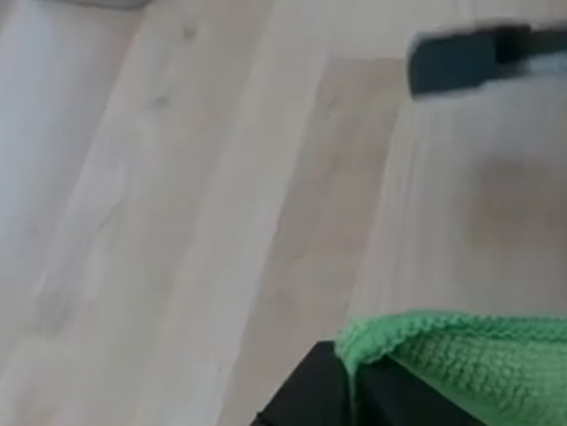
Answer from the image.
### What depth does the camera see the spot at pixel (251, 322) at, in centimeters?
about 28.8 centimeters

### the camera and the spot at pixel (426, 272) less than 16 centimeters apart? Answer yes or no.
no

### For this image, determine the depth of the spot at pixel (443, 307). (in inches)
about 10.1 inches

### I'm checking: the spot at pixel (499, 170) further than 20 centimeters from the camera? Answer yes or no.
yes

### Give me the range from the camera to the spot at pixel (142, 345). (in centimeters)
about 30.5 centimeters

